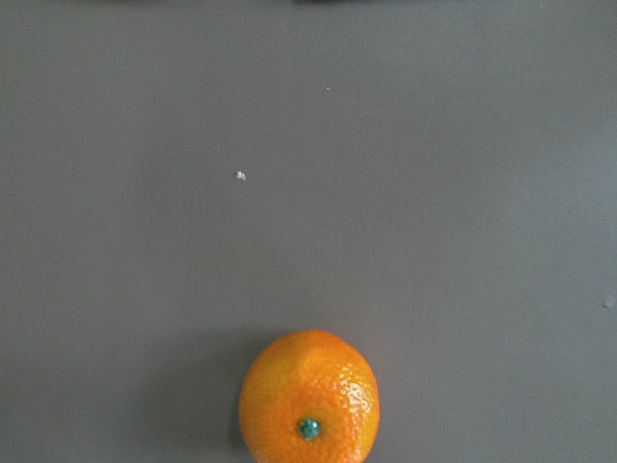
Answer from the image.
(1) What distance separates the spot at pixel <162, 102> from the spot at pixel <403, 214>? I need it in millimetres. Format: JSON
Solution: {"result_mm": 156}
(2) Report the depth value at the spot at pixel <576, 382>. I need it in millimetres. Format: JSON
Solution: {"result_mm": 253}
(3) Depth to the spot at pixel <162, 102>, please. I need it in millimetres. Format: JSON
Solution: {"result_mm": 263}
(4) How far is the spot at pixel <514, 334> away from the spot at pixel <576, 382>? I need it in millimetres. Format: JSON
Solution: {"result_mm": 45}
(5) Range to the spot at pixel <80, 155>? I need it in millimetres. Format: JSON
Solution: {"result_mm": 266}
